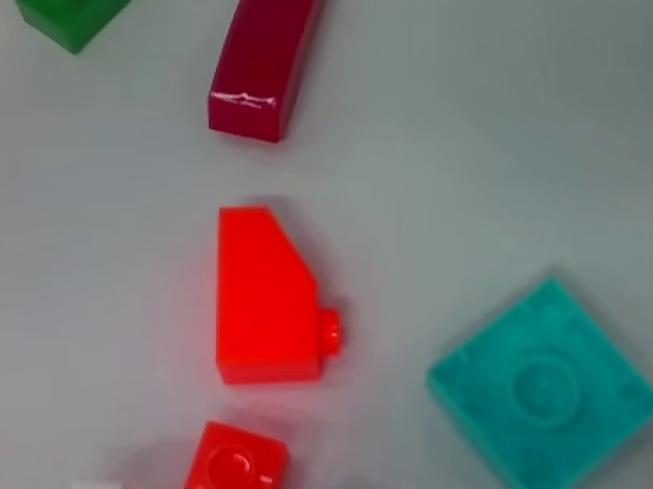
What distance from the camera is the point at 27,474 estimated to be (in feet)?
0.67

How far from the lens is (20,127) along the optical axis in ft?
0.76

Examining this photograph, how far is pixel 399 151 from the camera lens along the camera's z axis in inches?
8.93

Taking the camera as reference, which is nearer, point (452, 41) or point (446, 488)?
point (446, 488)

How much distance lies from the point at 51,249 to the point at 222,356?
0.05 m

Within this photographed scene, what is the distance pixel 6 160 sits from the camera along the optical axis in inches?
8.98

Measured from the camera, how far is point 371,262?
0.22 metres

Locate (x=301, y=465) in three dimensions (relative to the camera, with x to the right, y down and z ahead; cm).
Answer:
(-0.5, 4.2, 20.2)

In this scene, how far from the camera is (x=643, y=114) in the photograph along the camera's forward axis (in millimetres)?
228

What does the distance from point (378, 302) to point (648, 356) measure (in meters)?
0.05

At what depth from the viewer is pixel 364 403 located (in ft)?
0.68

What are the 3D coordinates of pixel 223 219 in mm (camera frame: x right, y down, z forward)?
(-20, -5, 207)

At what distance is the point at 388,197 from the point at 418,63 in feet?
0.11

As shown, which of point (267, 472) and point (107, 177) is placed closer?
point (267, 472)

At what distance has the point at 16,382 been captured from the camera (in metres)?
0.21

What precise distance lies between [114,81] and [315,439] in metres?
0.09

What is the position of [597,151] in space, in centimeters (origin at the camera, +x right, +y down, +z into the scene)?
(5.8, -2.0, 22.5)

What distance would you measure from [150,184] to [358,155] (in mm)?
45

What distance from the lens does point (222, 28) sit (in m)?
0.24

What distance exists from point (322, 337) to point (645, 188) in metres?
0.08
